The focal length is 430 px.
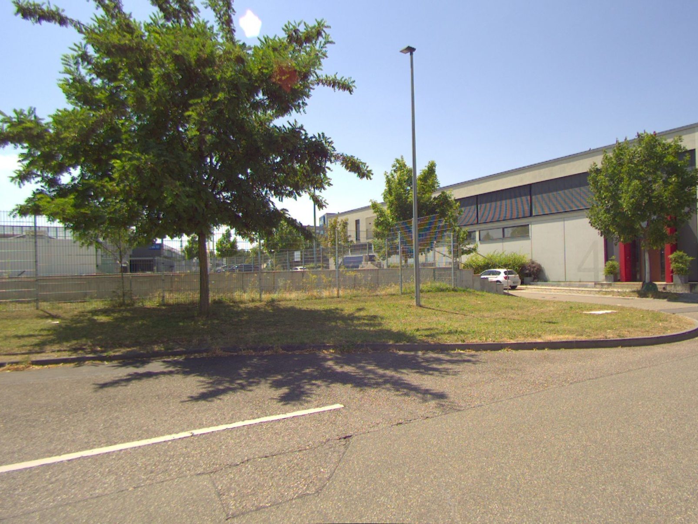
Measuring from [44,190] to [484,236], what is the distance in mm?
35154

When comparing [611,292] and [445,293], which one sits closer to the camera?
[445,293]

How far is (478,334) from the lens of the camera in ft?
26.1

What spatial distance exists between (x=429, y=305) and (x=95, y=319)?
26.0ft

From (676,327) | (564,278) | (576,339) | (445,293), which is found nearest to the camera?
(576,339)

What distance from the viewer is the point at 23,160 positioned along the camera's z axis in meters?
8.33

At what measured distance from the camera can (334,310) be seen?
1060cm

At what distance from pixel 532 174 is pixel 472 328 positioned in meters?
29.3

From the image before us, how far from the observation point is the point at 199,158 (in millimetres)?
8768

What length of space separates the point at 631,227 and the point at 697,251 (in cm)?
556

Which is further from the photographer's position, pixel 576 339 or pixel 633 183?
pixel 633 183

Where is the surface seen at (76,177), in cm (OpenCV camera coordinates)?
(-546, -164, 886)

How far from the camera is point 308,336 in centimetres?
780

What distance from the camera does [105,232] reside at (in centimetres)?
1047

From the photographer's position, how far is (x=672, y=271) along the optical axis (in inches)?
962

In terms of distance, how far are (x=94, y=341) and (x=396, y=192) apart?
1526 cm

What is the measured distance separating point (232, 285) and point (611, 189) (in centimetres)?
2119

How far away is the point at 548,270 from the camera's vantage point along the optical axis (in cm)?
3297

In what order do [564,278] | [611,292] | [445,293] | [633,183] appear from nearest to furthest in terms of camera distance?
[445,293] → [633,183] → [611,292] → [564,278]

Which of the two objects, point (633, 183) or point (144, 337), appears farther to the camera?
point (633, 183)

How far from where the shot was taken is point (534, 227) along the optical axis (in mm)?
33984

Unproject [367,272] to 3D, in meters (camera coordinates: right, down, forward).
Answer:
(0.68, 0.36, 15.45)

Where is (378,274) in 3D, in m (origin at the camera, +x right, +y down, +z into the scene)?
(1.10, 0.44, 15.87)
